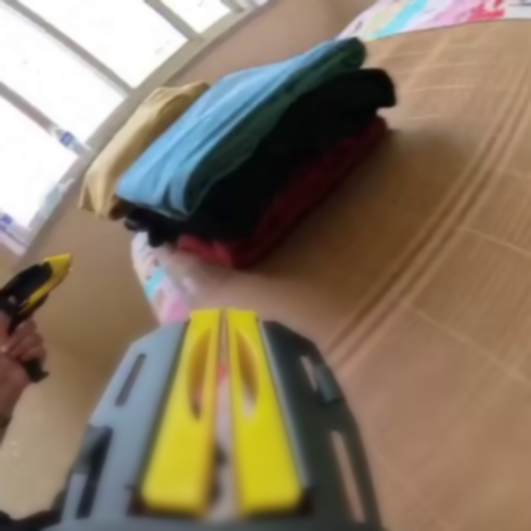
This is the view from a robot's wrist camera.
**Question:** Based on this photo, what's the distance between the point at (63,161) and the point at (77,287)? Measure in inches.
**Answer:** 25.6 inches

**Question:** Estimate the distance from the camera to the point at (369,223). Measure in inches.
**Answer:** 13.2 inches

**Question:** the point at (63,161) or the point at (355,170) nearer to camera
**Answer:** The point at (355,170)

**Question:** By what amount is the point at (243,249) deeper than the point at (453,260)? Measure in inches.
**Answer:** 6.0 inches

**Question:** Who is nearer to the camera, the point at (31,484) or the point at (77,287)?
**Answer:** The point at (31,484)

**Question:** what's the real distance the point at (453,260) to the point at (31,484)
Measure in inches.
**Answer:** 46.7 inches

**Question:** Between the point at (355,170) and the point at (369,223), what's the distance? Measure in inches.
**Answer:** 4.5 inches

